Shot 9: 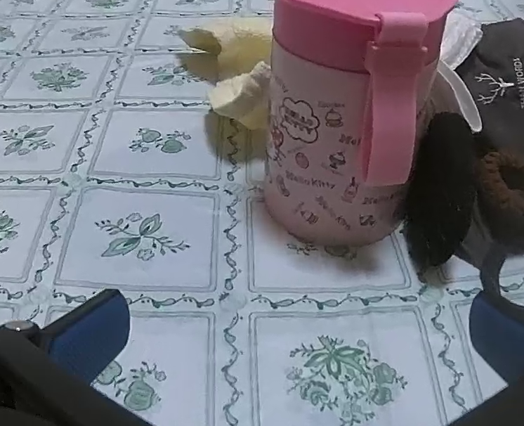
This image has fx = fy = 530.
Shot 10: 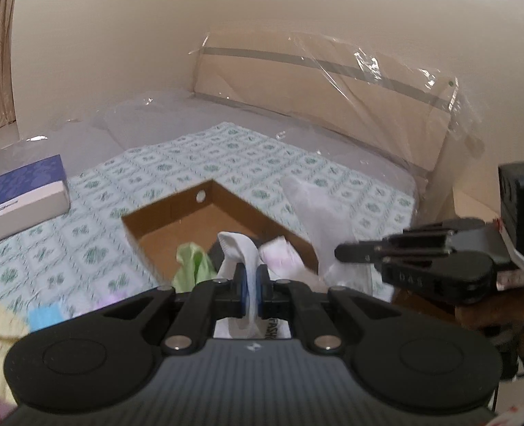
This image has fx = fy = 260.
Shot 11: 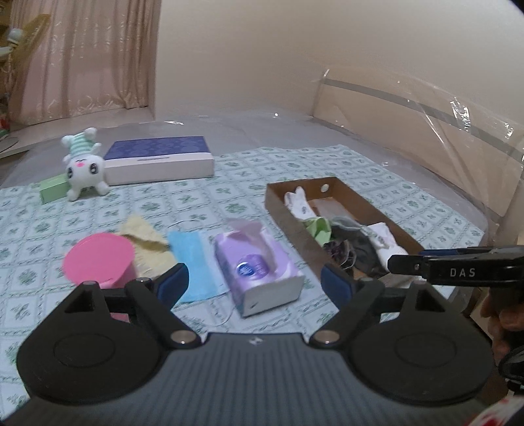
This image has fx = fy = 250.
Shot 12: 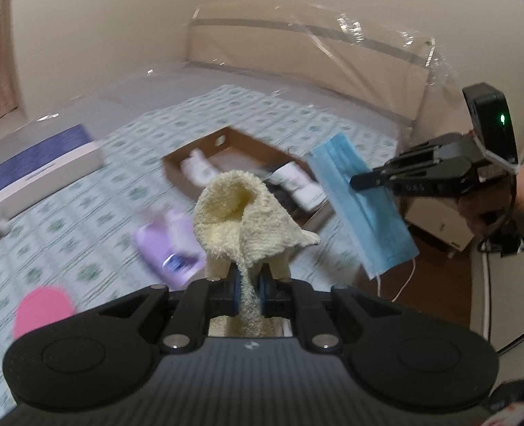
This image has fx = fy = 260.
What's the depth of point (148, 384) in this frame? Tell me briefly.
Close to 1.6 inches.

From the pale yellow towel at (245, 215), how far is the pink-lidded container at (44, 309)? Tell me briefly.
They're about 10.1 inches apart.

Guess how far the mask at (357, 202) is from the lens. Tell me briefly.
The mask at (357, 202) sits about 11.4 inches away.

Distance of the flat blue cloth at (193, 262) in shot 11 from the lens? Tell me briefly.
Maybe 16.8 inches.

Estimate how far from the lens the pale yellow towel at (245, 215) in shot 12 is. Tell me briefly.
Estimated at 5.2 inches.

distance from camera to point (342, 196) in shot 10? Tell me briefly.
28.2 inches from the camera.

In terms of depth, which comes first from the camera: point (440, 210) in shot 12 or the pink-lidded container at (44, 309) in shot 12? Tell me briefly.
Looks like the pink-lidded container at (44, 309) in shot 12.

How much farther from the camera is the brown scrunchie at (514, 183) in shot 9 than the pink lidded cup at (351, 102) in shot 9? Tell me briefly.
2.1 inches farther.

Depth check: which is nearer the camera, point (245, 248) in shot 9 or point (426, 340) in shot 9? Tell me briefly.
That would be point (426, 340) in shot 9.

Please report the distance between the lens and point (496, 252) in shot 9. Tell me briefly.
I'd say 10.6 inches.

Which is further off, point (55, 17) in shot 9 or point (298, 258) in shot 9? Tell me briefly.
Point (55, 17) in shot 9 is deeper.

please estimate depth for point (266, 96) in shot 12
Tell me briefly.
42.1 inches or so.

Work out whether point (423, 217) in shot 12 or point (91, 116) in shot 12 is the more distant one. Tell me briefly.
point (423, 217) in shot 12

